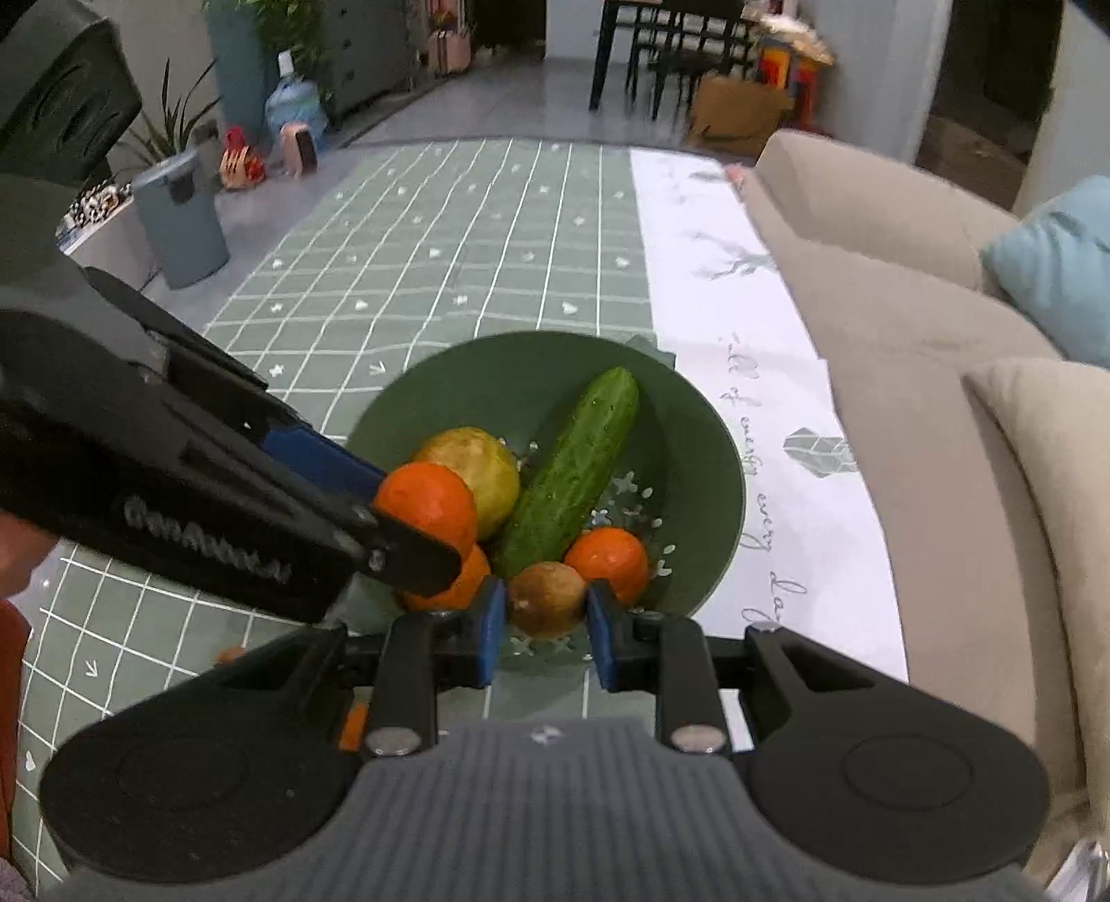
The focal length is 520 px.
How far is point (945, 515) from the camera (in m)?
0.309
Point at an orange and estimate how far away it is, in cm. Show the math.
Location: (607, 552)
Edges: (580, 537), (647, 584)
Span in the image = √((647 − 580)² + (584 − 537)²) = 82 px
Physical span ≈ 4.2 cm
Distance = focal length × physical span / span in the image = 520 × 4.2 / 82 = 26.6 cm
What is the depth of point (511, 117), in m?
2.300
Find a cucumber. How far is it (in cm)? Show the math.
Location: (556, 502)
Edges: (545, 463), (600, 494)
Span in the image = √((600 − 545)² + (494 − 463)²) = 63 px
Physical span ≈ 3.3 cm
Distance = focal length × physical span / span in the image = 520 × 3.3 / 63 = 27.2 cm
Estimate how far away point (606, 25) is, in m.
2.080
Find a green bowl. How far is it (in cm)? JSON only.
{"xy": [676, 490], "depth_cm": 29.1}
